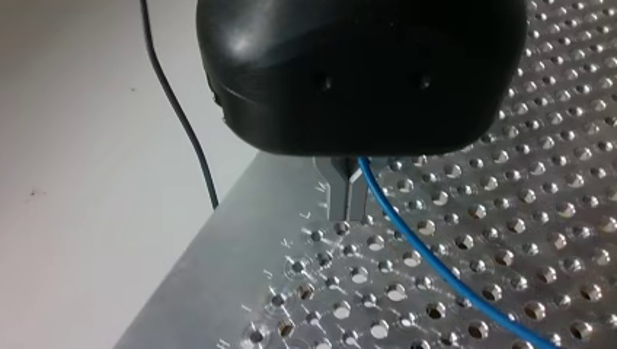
<question>Depth estimate for the surface at column 317, row 303, please. (Unit: centimeters) Number only.</question>
<answer>22.0</answer>
<question>How far away does the surface at column 216, row 135 sit from the point where this was shot (centimeters)? Number only.</question>
<answer>116.7</answer>
<question>Find the distance between the surface at column 42, row 211 and the camera. (Unit: centimeters) Number only.</question>
<answer>111.3</answer>
<question>The surface at column 274, row 211 further away than the surface at column 133, row 121?</question>
<answer>No.</answer>
<question>What's the depth of the surface at column 6, row 111 in this frame (centimeters)? Number only.</question>
<answer>133.3</answer>
<question>In this picture, how far from the camera is the surface at column 63, row 231 (centimeters)? Number only.</question>
<answer>107.4</answer>
